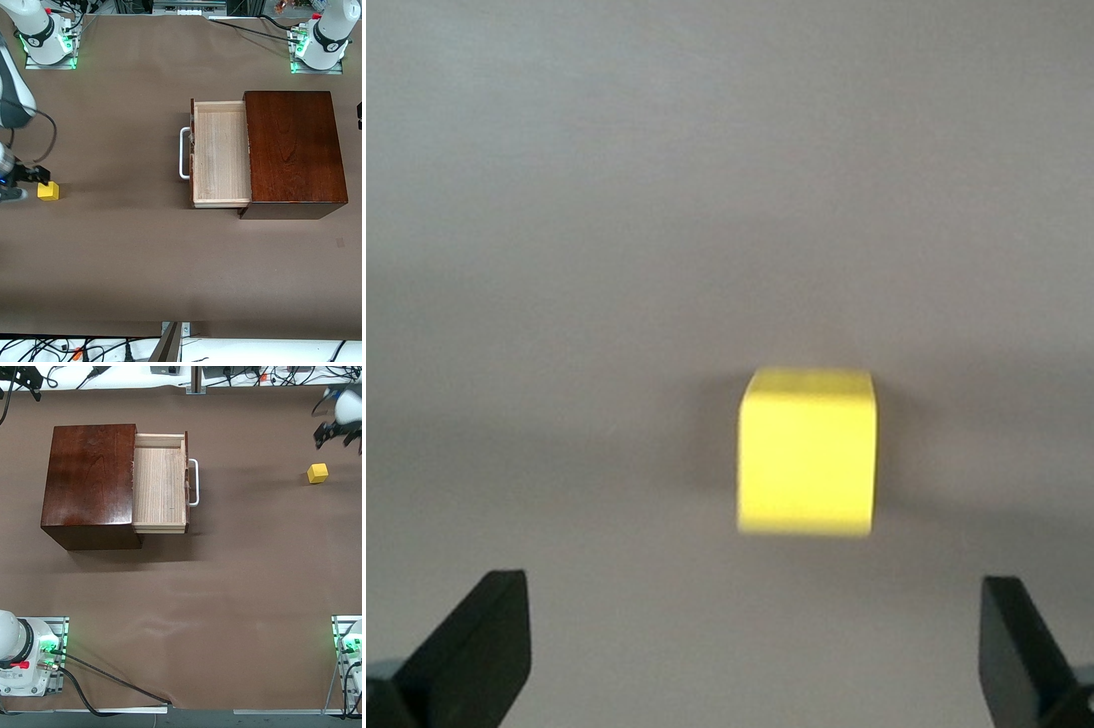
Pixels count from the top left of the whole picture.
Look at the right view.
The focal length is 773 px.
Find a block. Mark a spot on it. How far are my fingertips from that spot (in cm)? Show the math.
Where the fingertips would meet: at (762, 595), depth ≈ 16.4 cm
Block: at (808, 454), depth ≈ 27.9 cm
Forward = object depth - fingertip depth = 27.9 - 16.4 = 11.5 cm
Right of the fingertips ≈ 0.9 cm
Down from the fingertips ≈ -0.9 cm
Distance = √(forward² + right² + down²) = √(11.5² + 0.9² + (-0.9)²) = 11.6 cm
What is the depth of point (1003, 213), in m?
0.312
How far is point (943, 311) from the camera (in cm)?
31.9
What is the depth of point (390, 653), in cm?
35.0
